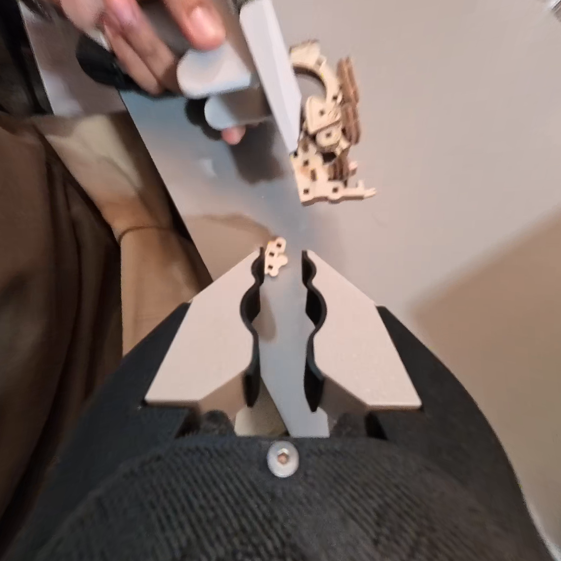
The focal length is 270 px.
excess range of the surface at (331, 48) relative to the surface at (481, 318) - 5.3 centimetres.
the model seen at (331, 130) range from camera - 13.4 centimetres.
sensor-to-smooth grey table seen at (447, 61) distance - 23.9 centimetres.
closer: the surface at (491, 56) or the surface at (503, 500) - The surface at (503, 500).
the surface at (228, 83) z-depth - 13.9 centimetres.
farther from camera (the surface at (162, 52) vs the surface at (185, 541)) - The surface at (162, 52).
